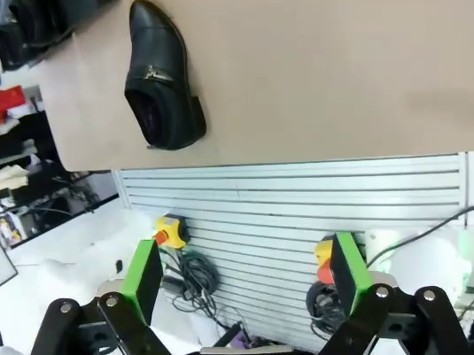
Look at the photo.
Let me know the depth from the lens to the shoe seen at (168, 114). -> Approx. 0.480 meters.
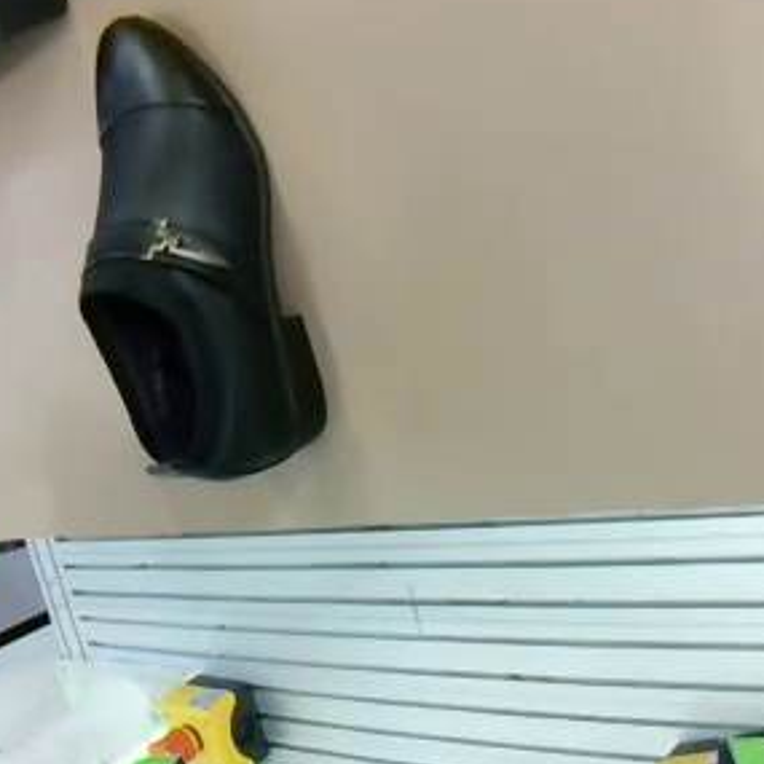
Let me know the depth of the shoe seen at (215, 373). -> Approx. 0.476 meters.
